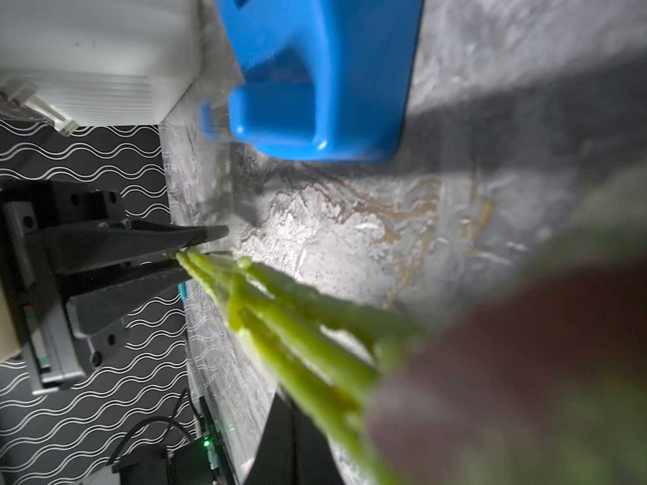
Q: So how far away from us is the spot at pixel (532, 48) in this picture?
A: 5.3 cm
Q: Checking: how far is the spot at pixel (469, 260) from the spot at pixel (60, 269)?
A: 17.1 cm
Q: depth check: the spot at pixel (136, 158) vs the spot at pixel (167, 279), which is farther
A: The spot at pixel (136, 158)
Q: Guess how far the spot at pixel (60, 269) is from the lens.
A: 12.0 cm
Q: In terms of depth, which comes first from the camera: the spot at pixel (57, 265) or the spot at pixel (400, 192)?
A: The spot at pixel (400, 192)
